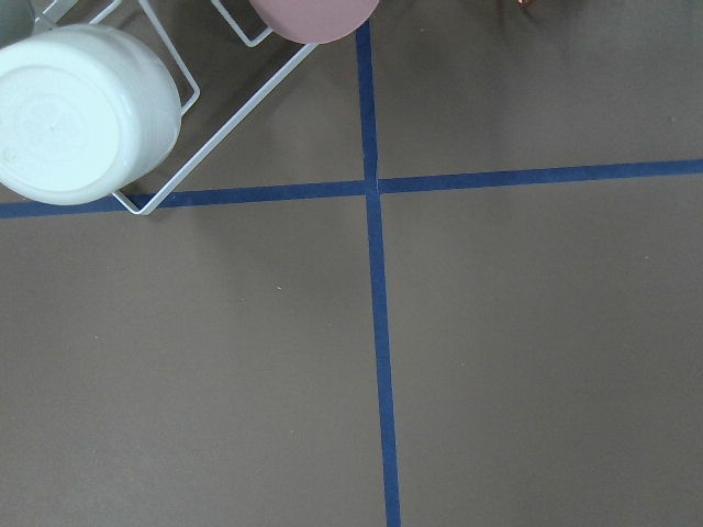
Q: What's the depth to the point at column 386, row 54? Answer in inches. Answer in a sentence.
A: The depth of the point at column 386, row 54 is 13.1 inches.
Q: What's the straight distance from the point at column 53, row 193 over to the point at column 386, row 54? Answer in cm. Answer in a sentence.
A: The Euclidean distance from the point at column 53, row 193 to the point at column 386, row 54 measures 22.8 centimetres.
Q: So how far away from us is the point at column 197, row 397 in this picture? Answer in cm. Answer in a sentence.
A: Looking through the camera, the point at column 197, row 397 is about 34.6 centimetres away.
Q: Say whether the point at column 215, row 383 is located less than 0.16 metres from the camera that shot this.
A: no
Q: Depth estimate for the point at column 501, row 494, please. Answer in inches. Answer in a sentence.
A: The camera sees the point at column 501, row 494 at a depth of 14.1 inches.
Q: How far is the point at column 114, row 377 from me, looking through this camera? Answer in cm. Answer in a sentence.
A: The camera sees the point at column 114, row 377 at a depth of 34.3 centimetres.
